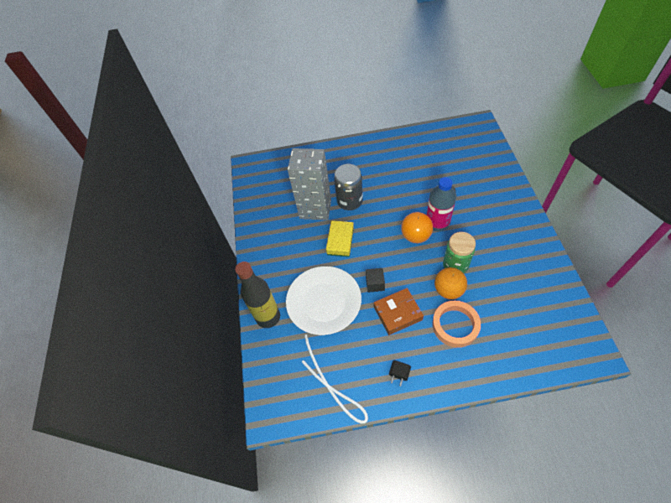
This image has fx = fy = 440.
Is the cube at (375, 280) farther from the camera than the surface at (59, 348)? Yes or no?
=> Yes
I'd like the distance from the camera to the jar at (460, 251). Measure in centimeters. Tell me briefly.
=> The jar at (460, 251) has a depth from the camera of 98.1 cm.
distance from camera to the sponge at (340, 238), in centimeters? Tell me briefly.
=> The sponge at (340, 238) sits 111.6 cm from the camera.
What's the range from the camera to the box at (397, 311), in centimeters? Tell me briefly.
=> The camera sees the box at (397, 311) at a depth of 99.9 cm.
Could you estimate how far the surface at (302, 450) is from the camera, in centimeters? Tell me briefly.
=> Relative to the camera, the surface at (302, 450) sits at a depth of 153.6 cm.
